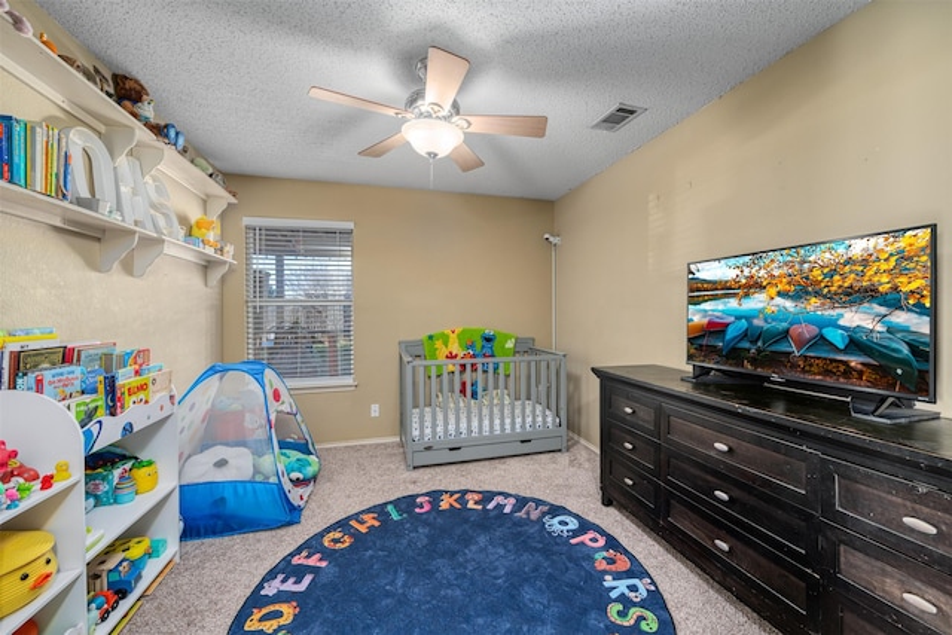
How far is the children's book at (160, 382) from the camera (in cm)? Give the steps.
Edges: (169, 369), (150, 401)
True span: about 17.5 cm
Span in pixels = sqrt((169 - 150)^2 + (401 - 369)^2) = 37 px
Focal length: about 380 px
Depth = focal length * true span / span in pixels = 380 * 17.5 / 37 = 179.7 cm
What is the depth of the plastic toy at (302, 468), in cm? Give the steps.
Edges: (279, 462), (320, 462)
True span: about 28.2 cm
Span in pixels = 320 - 279 = 41 px
Depth = focal length * true span / span in pixels = 380 * 28.2 / 41 = 261.4 cm
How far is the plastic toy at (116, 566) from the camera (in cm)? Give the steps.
Edges: (88, 564), (147, 563)
True span: about 24.1 cm
Span in pixels = sqrt((147 - 88)^2 + (564 - 563)^2) = 59 px
Depth = focal length * true span / span in pixels = 380 * 24.1 / 59 = 155.2 cm
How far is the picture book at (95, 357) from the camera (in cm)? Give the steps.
Edges: (74, 357), (114, 357)
True span: about 16.0 cm
Span in pixels = 114 - 74 = 40 px
Depth = focal length * true span / span in pixels = 380 * 16.0 / 40 = 152.0 cm
